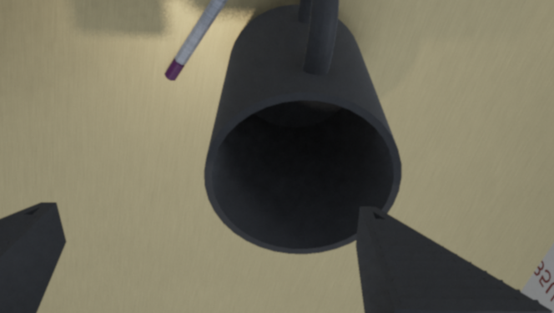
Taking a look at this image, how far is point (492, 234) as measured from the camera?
0.35 m

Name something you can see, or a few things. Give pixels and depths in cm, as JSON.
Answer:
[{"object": "mug", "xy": [299, 146], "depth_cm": 27.8}, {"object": "pencil", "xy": [214, 7], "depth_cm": 25.6}]

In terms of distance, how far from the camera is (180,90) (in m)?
0.29

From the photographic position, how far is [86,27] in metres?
0.27

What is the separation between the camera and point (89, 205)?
13.16 inches

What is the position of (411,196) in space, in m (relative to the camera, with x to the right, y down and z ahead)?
(0.089, 0.027, 0.329)

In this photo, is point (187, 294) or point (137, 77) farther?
point (187, 294)

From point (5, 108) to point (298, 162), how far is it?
17.6 centimetres

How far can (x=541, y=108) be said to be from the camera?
0.29 metres

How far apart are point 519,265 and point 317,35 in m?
0.28

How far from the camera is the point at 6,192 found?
0.33 metres

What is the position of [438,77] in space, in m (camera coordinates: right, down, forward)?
(0.092, -0.045, 0.283)

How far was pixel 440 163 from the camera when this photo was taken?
31.5cm

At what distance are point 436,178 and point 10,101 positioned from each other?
0.26 metres

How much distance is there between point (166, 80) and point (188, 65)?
0.054ft

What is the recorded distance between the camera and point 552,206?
33.4cm
